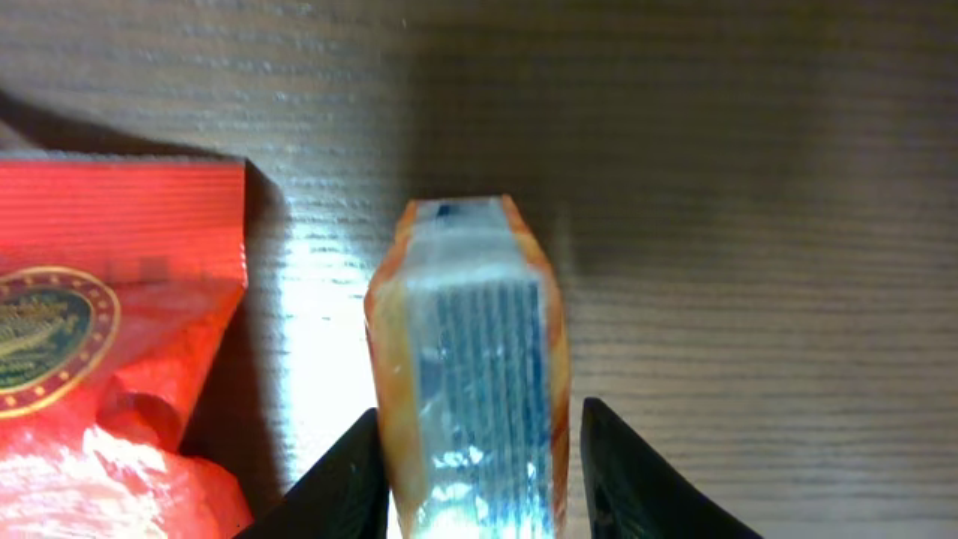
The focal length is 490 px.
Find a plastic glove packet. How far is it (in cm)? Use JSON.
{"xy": [464, 306], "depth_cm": 6.7}
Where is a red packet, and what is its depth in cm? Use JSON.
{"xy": [124, 264], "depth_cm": 9.3}
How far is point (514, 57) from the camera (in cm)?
10.5
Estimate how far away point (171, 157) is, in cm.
10.4
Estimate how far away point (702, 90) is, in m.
0.11
